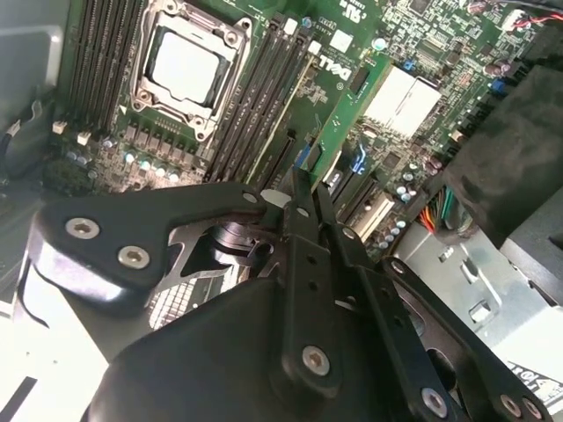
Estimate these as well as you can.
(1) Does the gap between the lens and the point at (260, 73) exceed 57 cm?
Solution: No
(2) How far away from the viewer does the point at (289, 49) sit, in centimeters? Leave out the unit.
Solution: 25
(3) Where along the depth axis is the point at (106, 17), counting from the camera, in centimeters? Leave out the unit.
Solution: 25
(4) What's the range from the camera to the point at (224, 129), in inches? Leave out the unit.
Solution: 11
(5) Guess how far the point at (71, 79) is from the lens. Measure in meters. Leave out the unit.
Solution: 0.27
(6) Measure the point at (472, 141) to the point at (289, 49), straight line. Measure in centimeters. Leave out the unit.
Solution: 15
